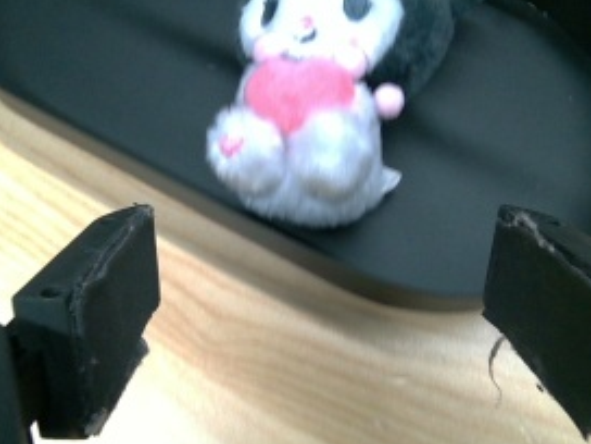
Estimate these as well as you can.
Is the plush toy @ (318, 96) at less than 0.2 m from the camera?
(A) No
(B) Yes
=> B
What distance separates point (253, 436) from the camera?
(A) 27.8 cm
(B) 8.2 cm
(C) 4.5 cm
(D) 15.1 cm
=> D
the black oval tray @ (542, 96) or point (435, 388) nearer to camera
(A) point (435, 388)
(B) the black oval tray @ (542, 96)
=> A
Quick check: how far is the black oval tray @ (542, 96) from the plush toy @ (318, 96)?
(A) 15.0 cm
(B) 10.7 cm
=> B
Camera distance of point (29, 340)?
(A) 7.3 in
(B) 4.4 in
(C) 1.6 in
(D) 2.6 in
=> D
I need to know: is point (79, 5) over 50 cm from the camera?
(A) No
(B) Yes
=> A
